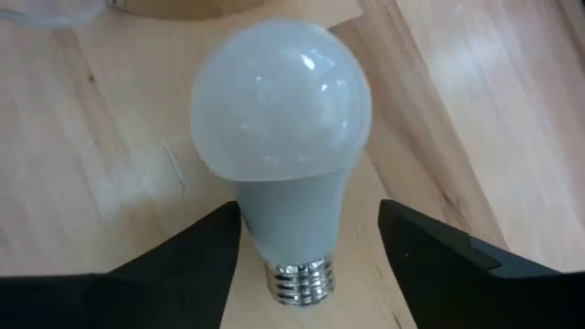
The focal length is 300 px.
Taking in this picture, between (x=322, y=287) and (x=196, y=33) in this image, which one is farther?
(x=196, y=33)

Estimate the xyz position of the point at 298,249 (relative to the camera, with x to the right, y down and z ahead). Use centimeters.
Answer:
(0.3, 2.8, 9.9)

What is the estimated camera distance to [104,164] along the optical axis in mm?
120

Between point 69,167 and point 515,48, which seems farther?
point 515,48

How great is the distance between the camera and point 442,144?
0.145 m

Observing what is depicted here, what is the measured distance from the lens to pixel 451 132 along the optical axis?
14.6 centimetres

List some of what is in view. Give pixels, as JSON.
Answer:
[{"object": "white lightbulb", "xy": [281, 109]}]

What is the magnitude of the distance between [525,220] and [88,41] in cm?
22.0

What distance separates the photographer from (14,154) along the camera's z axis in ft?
0.376

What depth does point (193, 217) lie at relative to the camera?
4.86 inches

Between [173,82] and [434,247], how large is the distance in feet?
0.377

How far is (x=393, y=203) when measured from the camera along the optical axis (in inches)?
4.02

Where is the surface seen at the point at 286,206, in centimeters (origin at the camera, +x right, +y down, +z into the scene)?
(-0.1, 1.3, 9.3)

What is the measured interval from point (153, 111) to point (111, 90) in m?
0.018

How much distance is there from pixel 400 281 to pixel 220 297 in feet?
0.178

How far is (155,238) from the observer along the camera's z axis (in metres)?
0.120

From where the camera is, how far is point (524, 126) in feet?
0.506

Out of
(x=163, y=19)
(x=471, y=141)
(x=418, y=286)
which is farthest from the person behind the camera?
(x=471, y=141)
